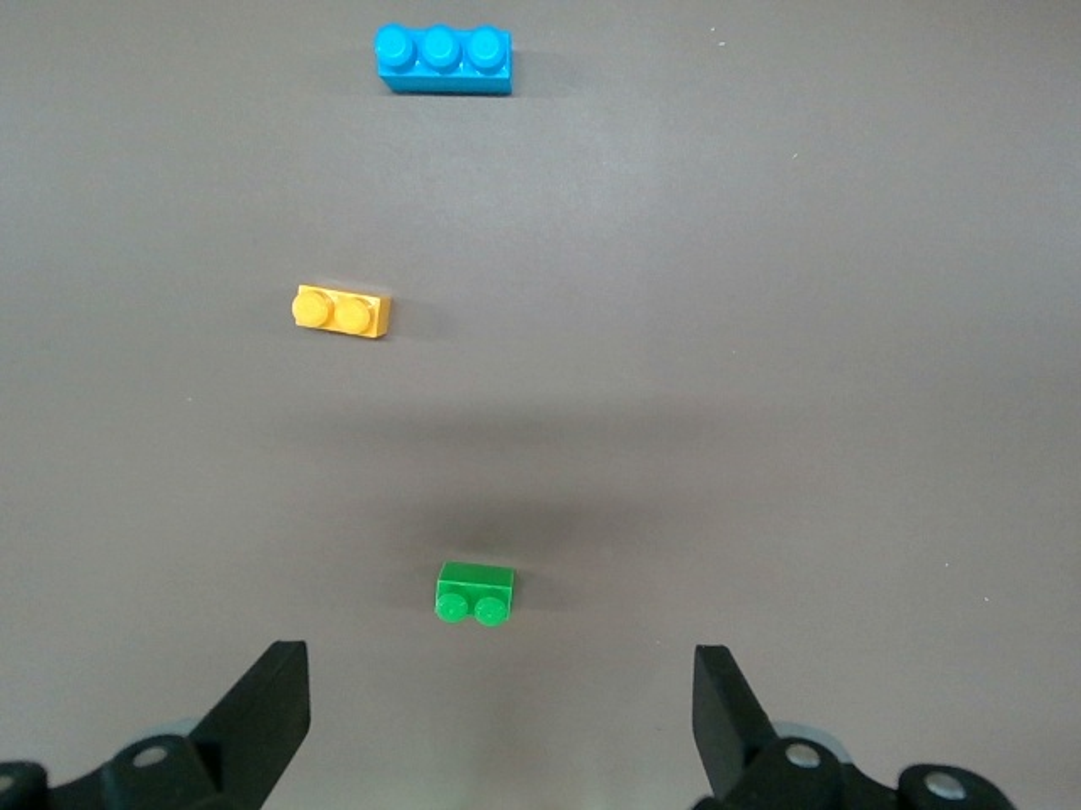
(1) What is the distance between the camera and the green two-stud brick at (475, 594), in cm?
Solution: 55.2 centimeters
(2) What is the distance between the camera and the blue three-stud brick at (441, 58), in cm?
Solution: 45.4 centimeters
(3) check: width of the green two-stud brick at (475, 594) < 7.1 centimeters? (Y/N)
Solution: Y
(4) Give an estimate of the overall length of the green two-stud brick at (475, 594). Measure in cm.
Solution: 6.4 centimeters
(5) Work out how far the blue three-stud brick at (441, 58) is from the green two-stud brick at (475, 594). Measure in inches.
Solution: 16.3 inches
